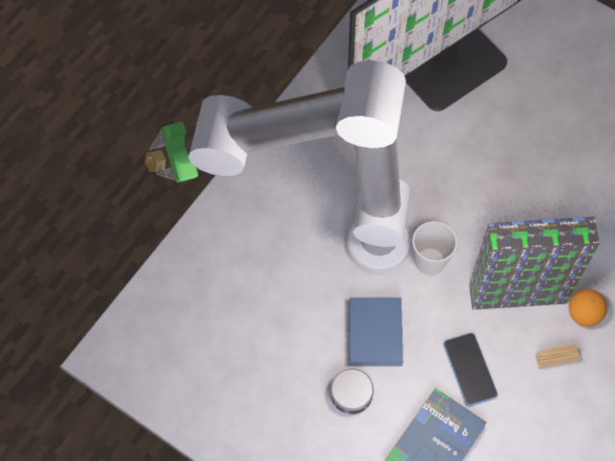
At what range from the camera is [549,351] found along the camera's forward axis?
222.1cm

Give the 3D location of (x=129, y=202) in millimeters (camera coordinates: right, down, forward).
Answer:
(-535, -85, 3395)

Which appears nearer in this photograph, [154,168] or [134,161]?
[154,168]

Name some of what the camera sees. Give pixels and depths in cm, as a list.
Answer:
- block (557, 356): 221.6 cm
- nut (155, 160): 216.0 cm

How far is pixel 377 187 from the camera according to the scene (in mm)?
2033

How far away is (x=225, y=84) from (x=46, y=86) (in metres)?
0.564

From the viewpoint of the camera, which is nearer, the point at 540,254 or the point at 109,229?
the point at 540,254

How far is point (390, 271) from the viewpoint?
2323mm

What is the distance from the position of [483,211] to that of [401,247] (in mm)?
207

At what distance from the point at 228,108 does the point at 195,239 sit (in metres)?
0.486

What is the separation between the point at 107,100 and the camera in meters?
3.544

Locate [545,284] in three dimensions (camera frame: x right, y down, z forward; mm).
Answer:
(461, 105, 2189)

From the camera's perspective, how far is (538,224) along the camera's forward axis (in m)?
2.037

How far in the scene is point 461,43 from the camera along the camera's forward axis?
2.548 meters

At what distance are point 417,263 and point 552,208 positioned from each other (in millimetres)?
325

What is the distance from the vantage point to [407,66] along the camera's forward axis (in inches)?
94.25

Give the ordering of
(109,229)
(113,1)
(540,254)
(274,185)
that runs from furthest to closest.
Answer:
1. (113,1)
2. (109,229)
3. (274,185)
4. (540,254)

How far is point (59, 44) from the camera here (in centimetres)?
363.2
